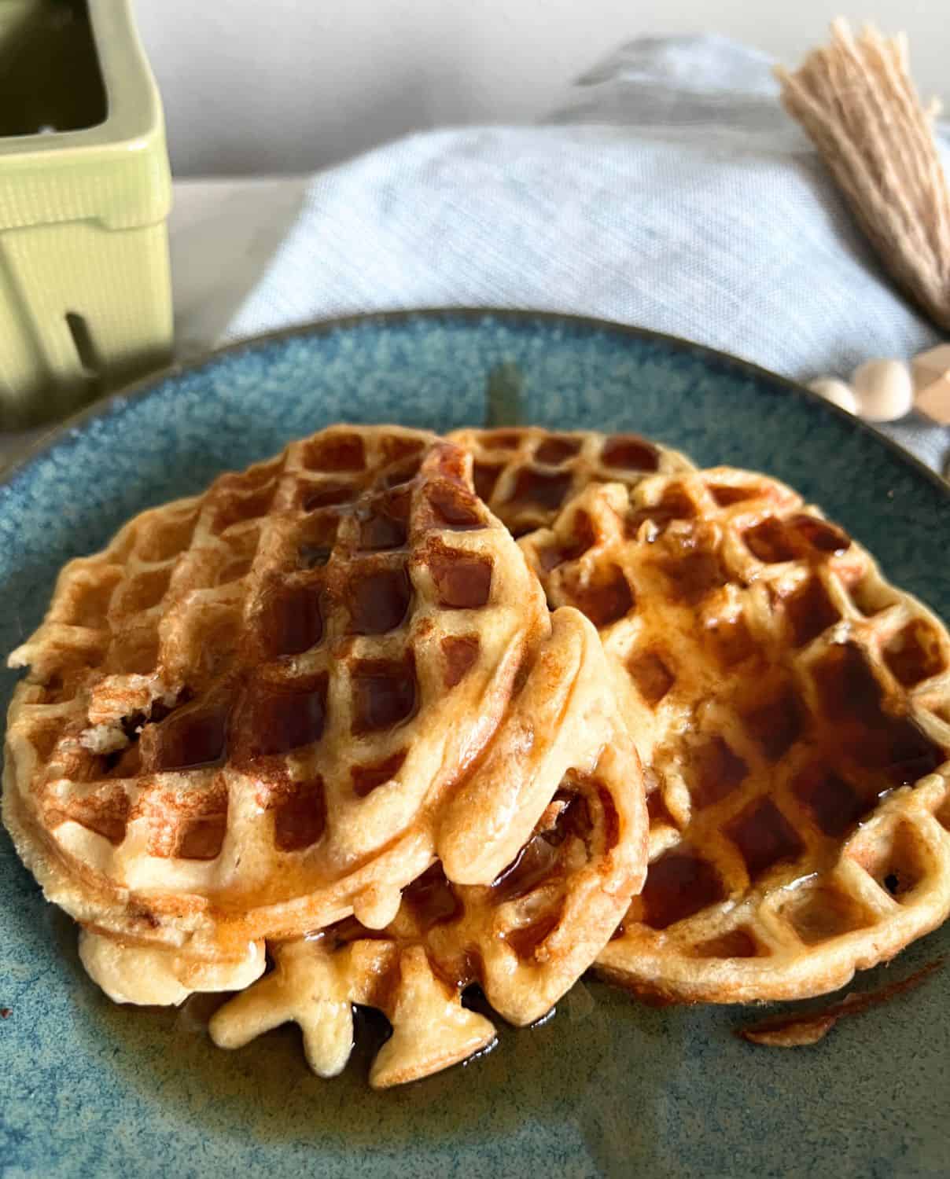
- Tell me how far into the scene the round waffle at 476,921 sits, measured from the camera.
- It's roughly 29 centimeters from the lens.
